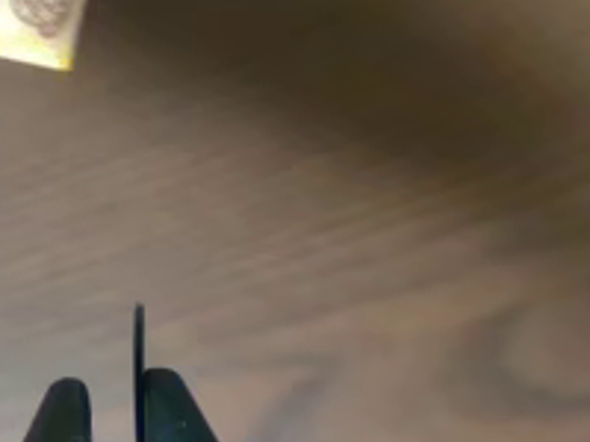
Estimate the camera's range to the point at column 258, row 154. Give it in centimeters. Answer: The camera is 35.3 centimetres from the point at column 258, row 154.
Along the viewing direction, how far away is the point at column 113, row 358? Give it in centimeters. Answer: Somewhere near 33.1 centimetres.
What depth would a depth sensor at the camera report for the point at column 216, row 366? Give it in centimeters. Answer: Close to 34.0 centimetres.
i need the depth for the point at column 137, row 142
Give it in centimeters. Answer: Depth: 34.1 centimetres.
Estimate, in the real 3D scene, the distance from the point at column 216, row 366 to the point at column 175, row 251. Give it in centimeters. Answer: Just about 4.2 centimetres.
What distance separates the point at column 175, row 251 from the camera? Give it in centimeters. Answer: Depth: 34.1 centimetres.
